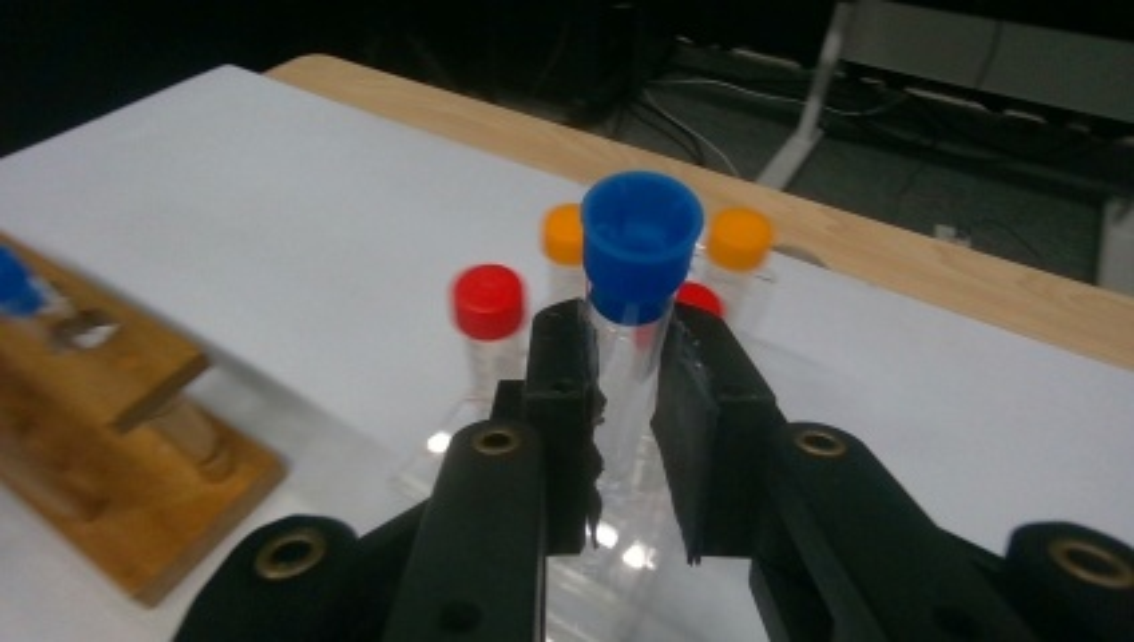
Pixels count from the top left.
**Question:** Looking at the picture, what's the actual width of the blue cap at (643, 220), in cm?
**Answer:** 1.2 cm or so.

